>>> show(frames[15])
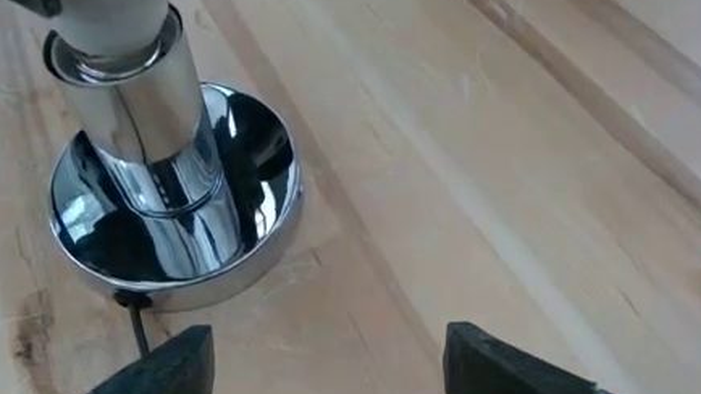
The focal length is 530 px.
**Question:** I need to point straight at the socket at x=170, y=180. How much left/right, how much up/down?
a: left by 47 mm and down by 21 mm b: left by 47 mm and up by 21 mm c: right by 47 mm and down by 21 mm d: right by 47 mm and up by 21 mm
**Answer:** b: left by 47 mm and up by 21 mm

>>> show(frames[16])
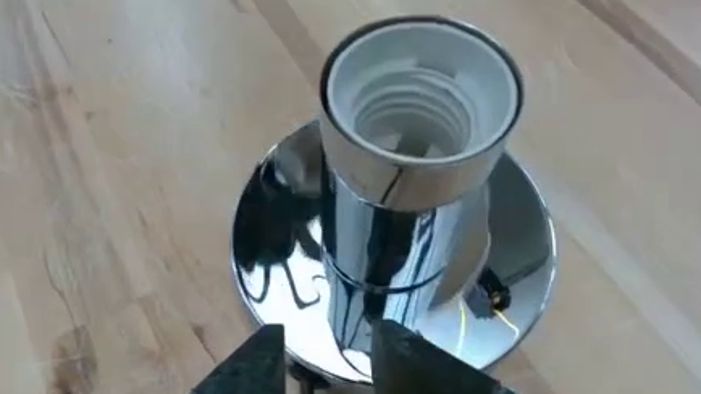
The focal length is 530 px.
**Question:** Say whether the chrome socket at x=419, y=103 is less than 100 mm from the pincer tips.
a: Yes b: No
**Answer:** a: Yes

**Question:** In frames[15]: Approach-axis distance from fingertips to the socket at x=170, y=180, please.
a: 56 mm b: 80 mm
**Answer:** b: 80 mm

